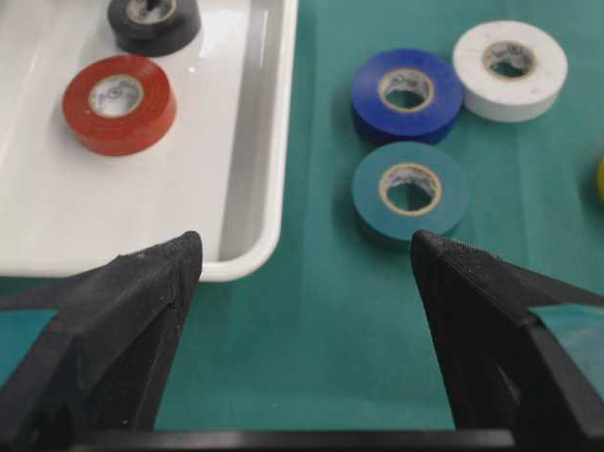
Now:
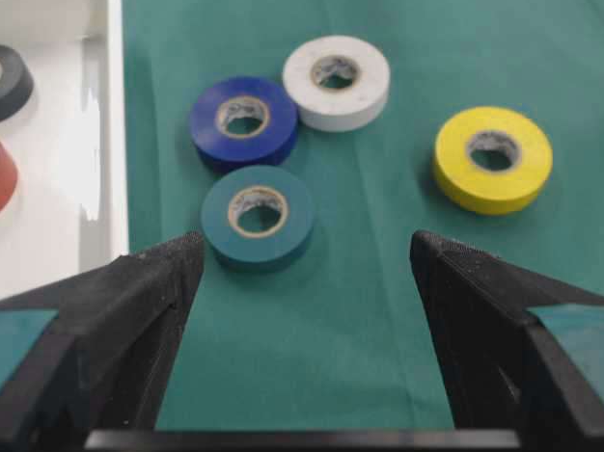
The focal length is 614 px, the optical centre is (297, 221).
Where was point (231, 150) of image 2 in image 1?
[389, 122]
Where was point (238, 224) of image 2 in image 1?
[388, 198]
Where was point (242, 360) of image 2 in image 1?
[371, 335]
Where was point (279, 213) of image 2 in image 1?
[430, 195]
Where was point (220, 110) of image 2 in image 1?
[383, 79]
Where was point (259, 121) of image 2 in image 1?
[420, 97]
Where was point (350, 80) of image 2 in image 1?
[522, 70]
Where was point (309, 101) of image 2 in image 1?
[477, 85]
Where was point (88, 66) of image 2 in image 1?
[256, 15]
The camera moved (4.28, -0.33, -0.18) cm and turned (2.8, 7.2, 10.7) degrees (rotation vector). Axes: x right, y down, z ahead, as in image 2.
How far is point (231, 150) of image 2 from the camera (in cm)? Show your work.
Match in image 1: (389, 122)
Lens distortion: small
With the camera's turn undone = (389, 122) rotated by (-2.8, -7.2, -10.7) degrees = (294, 145)
Shift in x = 294 − 231 = 63 px
Pixels from centre = 294 − 297 = -3 px
Depth = (focal length × move right − pixels from centre × move ahead) / shift = (614 × 4.28 − (-3) × (-0.18)) / 63 = (2627.92 − 0.54) / 63 = 2627.38 / 63 = 41.7 cm
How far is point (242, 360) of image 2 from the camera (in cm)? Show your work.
Match in image 1: (371, 335)
Lens distortion: small
With the camera's turn undone = (371, 335) rotated by (-2.8, -7.2, -10.7) degrees = (317, 356)
Shift in x = 317 − 242 = 75 px
Pixels from centre = 317 − 297 = 20 px
Depth = (focal length × move right − pixels from centre × move ahead) / shift = (614 × 4.28 − 20 × (-0.18)) / 75 = (2627.92 − (-3.6)) / 75 = 2631.52 / 75 = 35.1 cm
